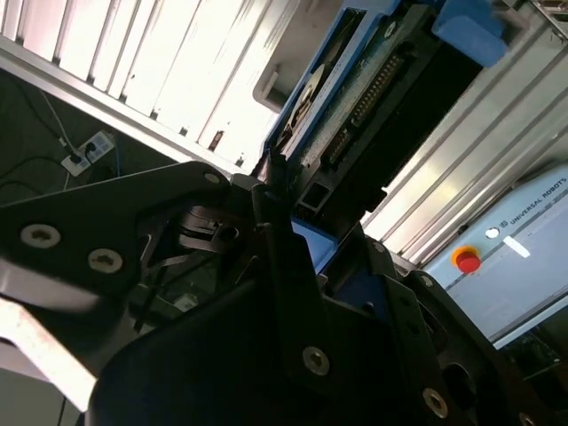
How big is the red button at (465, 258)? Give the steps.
Physical span ≈ 3.8 cm
Edges: (465, 246), (465, 273)
Span in pixels = 273 − 246 = 27 px
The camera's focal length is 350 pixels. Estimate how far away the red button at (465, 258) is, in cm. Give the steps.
Distance = focal length × physical span / span in pixels = 350 × 3.8 / 27 = 49.3 cm
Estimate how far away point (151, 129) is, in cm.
44.2
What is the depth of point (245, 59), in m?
0.40
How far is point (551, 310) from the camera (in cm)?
54.6
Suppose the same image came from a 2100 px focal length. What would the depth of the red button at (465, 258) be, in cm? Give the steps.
Distance = focal length × physical span / span in pixels = 2100 × 3.8 / 27 = 295.6 cm
